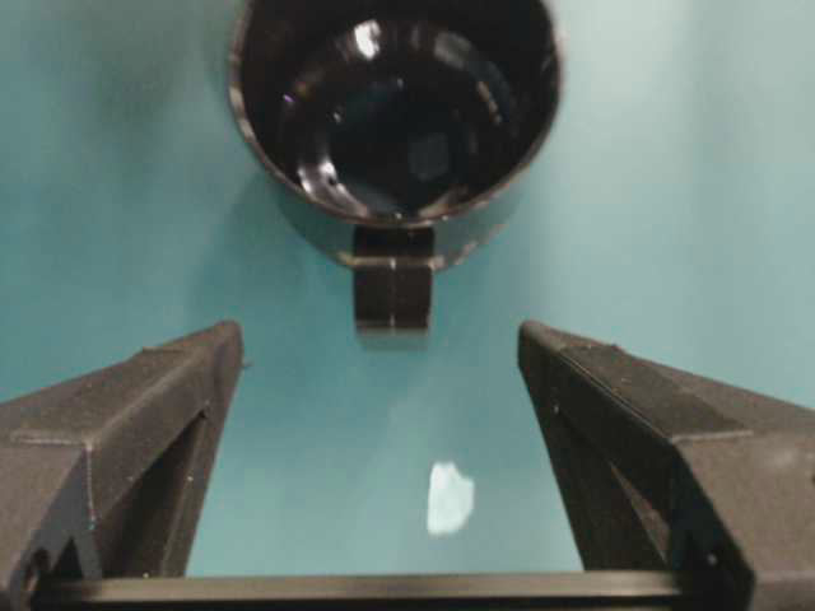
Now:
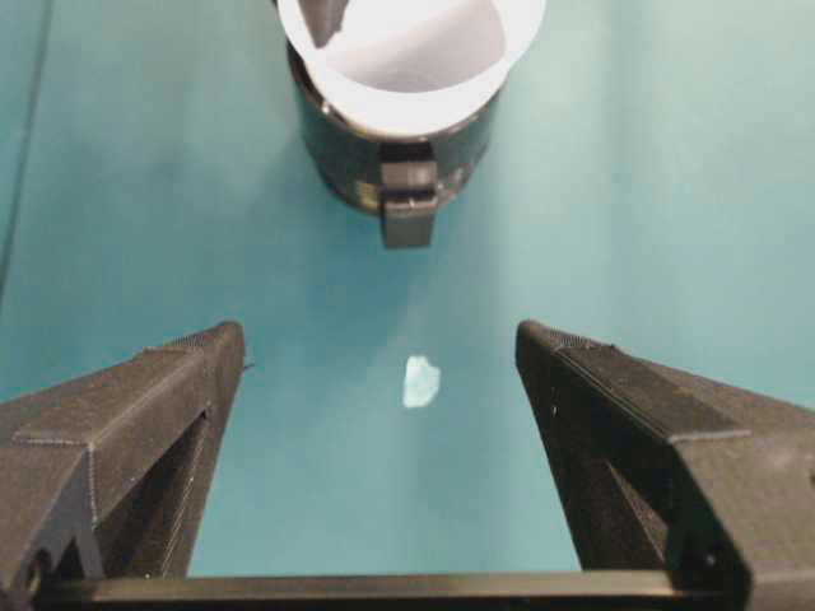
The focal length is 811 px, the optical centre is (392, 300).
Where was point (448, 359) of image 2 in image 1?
[484, 461]
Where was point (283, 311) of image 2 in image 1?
[268, 404]
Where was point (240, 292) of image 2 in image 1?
hidden
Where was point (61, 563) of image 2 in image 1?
on the gripper
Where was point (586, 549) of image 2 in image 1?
on the gripper
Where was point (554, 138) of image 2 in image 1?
[613, 149]
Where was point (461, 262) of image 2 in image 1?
[496, 328]
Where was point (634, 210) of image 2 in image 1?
[721, 246]
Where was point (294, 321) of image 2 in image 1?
[283, 417]
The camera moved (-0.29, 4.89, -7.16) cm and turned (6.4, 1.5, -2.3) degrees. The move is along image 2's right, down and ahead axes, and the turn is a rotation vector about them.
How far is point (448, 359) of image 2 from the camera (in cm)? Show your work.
In image 1: (484, 461)
Lens distortion: small
With the camera's turn undone = (484, 461) rotated by (-6.4, -1.5, 2.3) degrees = (456, 560)
Shift in y = 560 − 359 = 201 px
Pixels from centre = 560 − 300 = 260 px
Depth = (focal length × move down − pixels from centre × move ahead) ÷ shift = (811 × 4.89 − 260 × (-7.16)) ÷ 201 = (3965.79 − (-1861.6)) ÷ 201 = 5827.39 ÷ 201 = 29.0 cm
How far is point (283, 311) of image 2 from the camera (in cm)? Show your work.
In image 1: (268, 404)
Lens distortion: small
With the camera's turn undone = (268, 404) rotated by (-6.4, -1.5, 2.3) degrees = (237, 493)
Shift in y = 493 − 311 = 182 px
Pixels from centre = 493 − 300 = 193 px
Depth = (focal length × move down − pixels from centre × move ahead) ÷ shift = (811 × 4.89 − 193 × (-7.16)) ÷ 182 = (3965.79 − (-1381.88)) ÷ 182 = 5347.67 ÷ 182 = 29.4 cm
